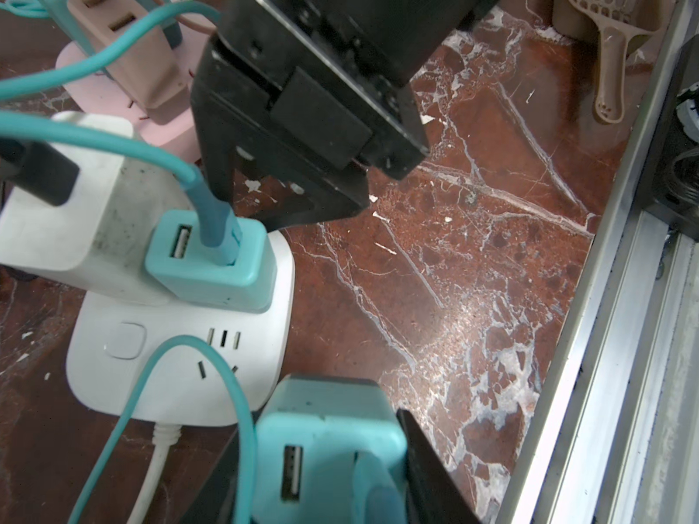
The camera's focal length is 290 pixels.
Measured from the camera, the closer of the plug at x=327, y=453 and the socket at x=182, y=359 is the plug.
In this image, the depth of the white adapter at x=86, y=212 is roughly 8.9 cm.
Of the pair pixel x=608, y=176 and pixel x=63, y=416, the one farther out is pixel x=608, y=176.
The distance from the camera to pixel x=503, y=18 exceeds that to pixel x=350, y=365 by 10.5 cm.
